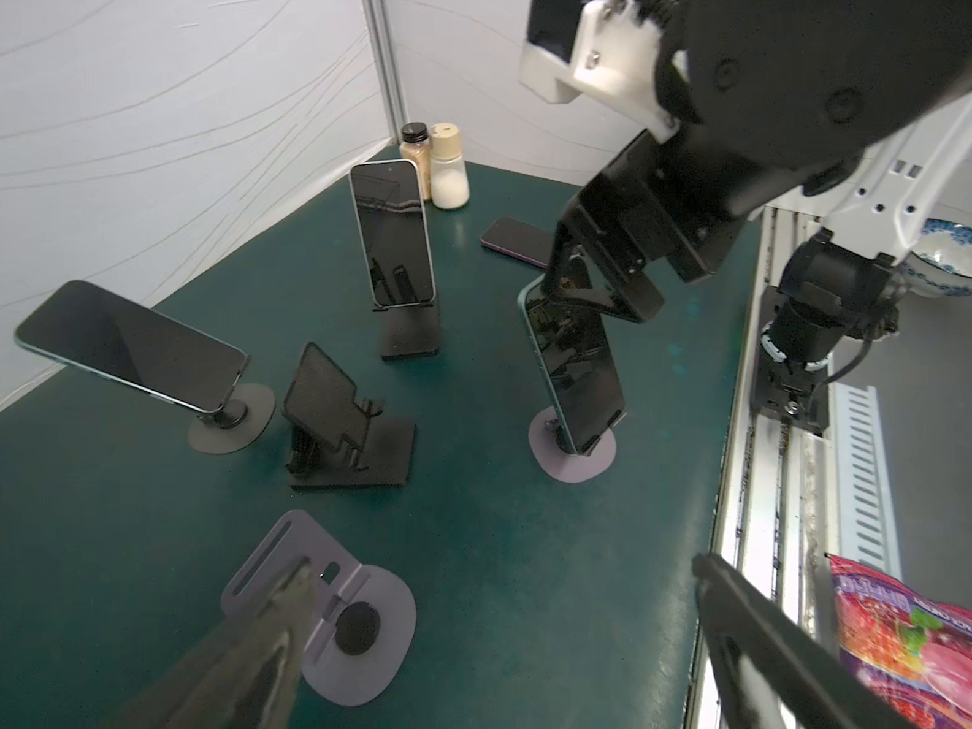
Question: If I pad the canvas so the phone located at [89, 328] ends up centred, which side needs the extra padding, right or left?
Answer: left

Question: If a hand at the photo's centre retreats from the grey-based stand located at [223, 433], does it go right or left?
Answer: right

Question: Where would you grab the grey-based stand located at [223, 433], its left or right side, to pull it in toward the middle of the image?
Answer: right

